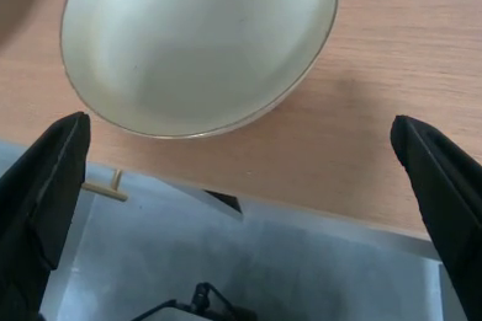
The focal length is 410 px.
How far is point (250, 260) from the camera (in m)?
0.94
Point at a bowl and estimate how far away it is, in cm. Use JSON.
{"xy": [200, 7], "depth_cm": 24.2}
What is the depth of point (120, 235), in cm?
104.6
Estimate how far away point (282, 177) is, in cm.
19.5
